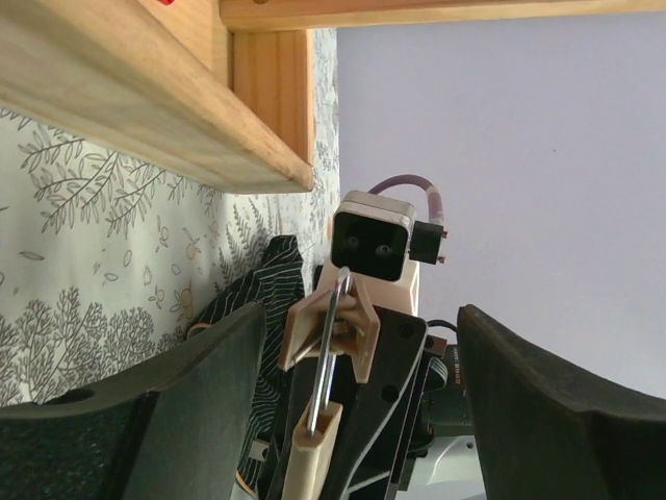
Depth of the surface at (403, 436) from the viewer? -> 9.0 in, roughly.
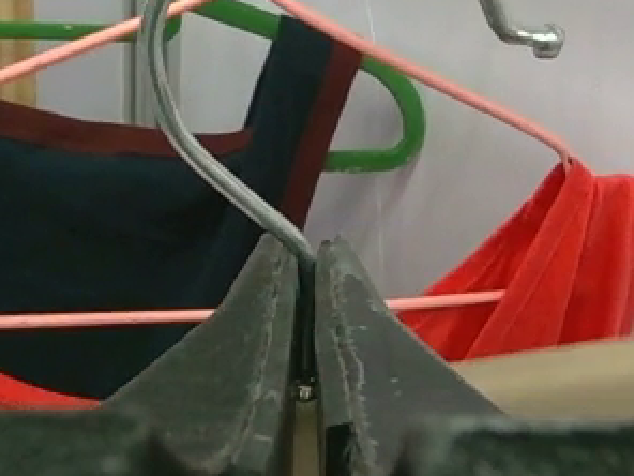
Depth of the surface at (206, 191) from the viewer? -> 17.6 in, roughly.
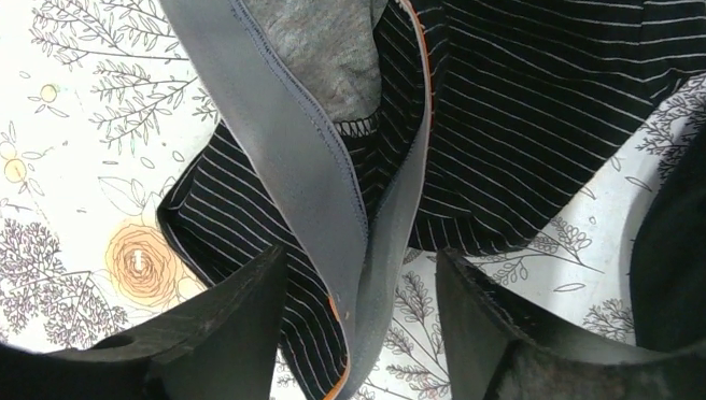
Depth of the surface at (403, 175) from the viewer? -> 6.5 in, roughly.
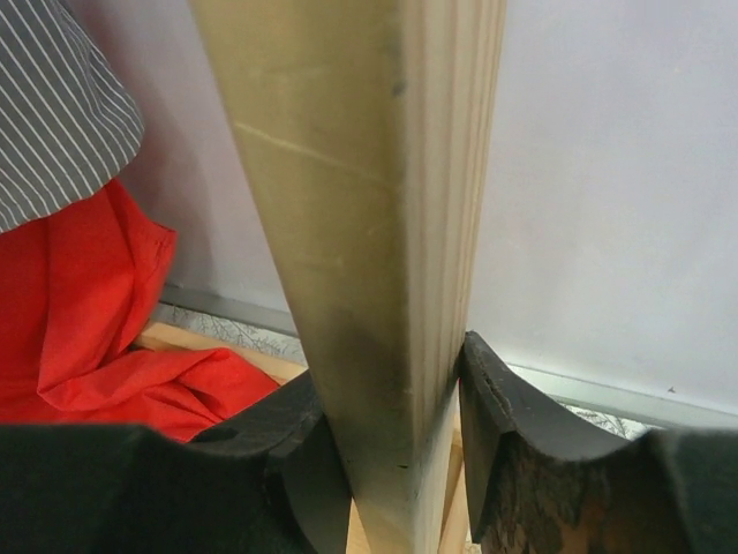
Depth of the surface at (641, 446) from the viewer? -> 1.5 in, roughly.
